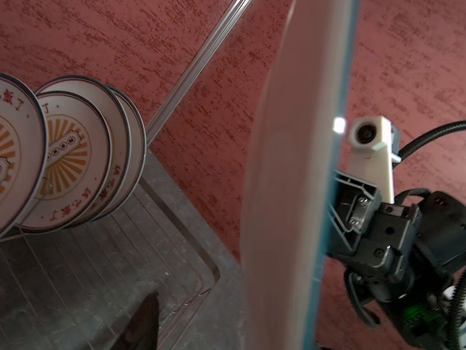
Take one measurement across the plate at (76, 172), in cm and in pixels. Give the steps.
Real size ~ 16.8 cm
Edges: (61, 227), (78, 95)
Size in the image = sqrt((78 - 61)**2 + (227 - 95)**2) = 133 px
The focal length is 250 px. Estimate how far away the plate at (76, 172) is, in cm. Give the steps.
Depth = focal length * real size / size in the image = 250 * 16.8 / 133 = 31.6 cm
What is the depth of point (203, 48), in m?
0.829
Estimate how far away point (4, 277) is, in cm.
28.6
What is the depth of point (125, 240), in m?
0.459
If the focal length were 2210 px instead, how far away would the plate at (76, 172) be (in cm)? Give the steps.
Depth = focal length * real size / size in the image = 2210 * 16.8 / 133 = 279.2 cm
